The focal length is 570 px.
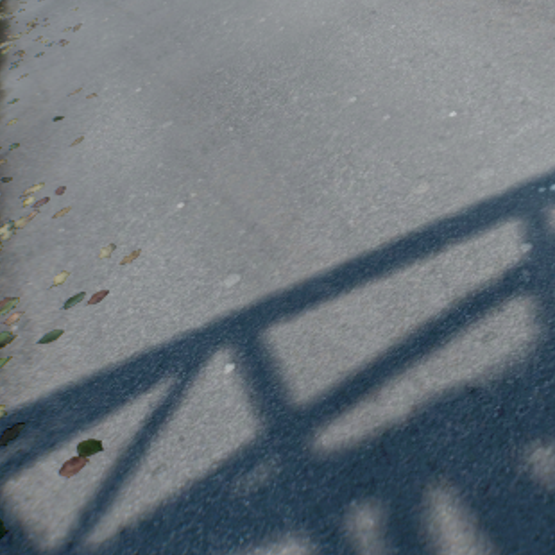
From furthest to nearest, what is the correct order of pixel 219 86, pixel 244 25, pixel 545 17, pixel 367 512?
pixel 244 25
pixel 219 86
pixel 545 17
pixel 367 512

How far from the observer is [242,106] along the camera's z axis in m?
5.48

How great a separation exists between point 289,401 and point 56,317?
7.08 ft

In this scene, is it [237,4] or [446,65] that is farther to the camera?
[237,4]

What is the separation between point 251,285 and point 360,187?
1.03 m

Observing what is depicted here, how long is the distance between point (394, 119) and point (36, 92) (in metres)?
5.76

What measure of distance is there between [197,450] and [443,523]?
1.34 m

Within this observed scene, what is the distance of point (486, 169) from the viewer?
3584mm

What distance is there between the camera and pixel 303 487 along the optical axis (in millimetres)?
2855

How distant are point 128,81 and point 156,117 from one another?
134 centimetres

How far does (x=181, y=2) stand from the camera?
8357 millimetres

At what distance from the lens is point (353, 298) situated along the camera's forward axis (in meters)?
3.41

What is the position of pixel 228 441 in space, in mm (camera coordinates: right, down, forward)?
(-226, 818, 3200)

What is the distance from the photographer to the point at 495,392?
269 centimetres

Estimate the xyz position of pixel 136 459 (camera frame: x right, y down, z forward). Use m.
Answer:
(-0.72, 0.93, 3.39)

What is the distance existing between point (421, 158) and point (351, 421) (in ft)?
6.36

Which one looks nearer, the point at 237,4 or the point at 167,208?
the point at 167,208

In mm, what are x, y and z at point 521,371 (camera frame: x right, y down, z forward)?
(1168, 439, 2688)

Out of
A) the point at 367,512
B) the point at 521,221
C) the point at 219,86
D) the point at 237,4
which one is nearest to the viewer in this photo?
the point at 367,512

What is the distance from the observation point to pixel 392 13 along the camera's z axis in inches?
217

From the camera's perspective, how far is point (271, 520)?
112 inches

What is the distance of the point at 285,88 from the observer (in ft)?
17.6

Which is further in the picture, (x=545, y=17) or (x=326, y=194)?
(x=545, y=17)
